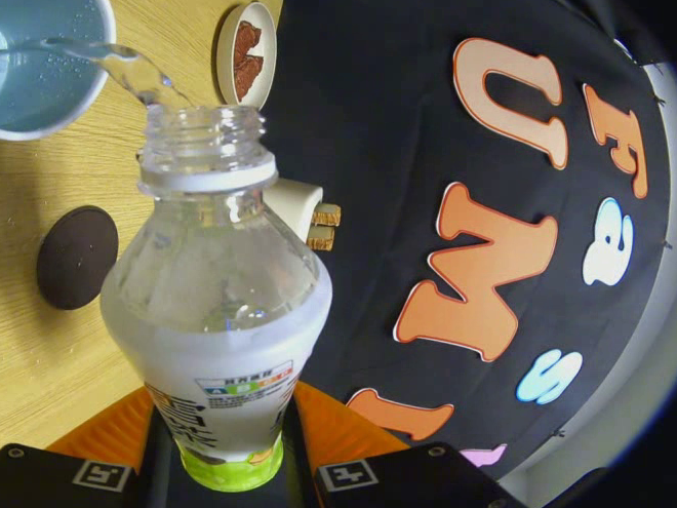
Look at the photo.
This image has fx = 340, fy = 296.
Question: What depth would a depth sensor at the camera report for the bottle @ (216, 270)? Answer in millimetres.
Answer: About 70 mm from the camera.

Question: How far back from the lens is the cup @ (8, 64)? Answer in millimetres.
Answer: Its depth is about 89 mm.

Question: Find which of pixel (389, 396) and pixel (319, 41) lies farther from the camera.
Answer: It's pixel (389, 396).

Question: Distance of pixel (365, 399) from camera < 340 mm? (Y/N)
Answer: N

